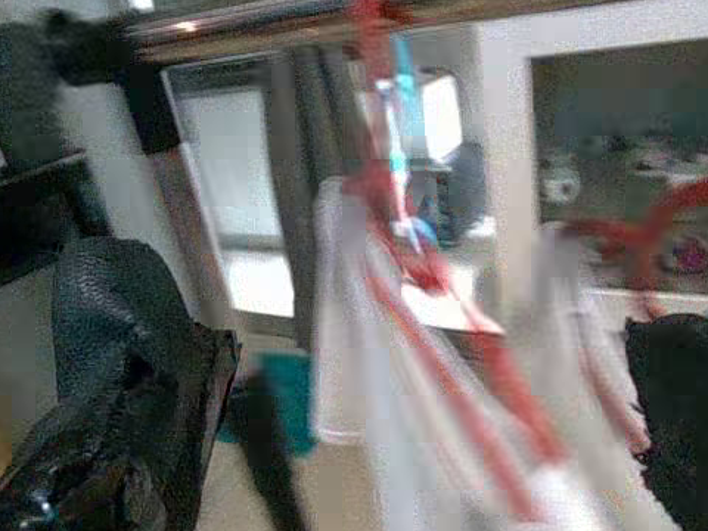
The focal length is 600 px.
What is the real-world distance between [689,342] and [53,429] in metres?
0.083

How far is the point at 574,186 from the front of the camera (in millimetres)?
861

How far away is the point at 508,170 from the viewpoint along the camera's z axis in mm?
826

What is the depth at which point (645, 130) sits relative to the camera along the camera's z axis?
0.801 metres

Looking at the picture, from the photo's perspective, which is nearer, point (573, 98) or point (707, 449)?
point (707, 449)

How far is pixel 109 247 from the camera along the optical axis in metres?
0.096

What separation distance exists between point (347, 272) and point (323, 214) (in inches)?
1.60

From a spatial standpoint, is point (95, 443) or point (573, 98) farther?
point (573, 98)

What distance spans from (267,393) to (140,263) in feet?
0.798

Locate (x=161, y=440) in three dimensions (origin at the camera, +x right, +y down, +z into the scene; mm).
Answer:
(-22, 20, 69)

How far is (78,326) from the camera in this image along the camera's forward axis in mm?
80

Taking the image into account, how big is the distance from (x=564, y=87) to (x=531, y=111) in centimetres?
5.5

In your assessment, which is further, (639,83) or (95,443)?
(639,83)

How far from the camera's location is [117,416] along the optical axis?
0.220 feet

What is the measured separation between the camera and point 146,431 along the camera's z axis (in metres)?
0.068

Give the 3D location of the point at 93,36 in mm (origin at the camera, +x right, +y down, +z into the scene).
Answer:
(-112, -99, 266)

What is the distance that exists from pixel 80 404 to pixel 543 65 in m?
0.821

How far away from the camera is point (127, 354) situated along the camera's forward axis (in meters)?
0.078

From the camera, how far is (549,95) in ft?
2.606

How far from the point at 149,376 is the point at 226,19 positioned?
0.657 ft

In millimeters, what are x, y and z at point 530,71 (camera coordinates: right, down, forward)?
(236, -259, 787)
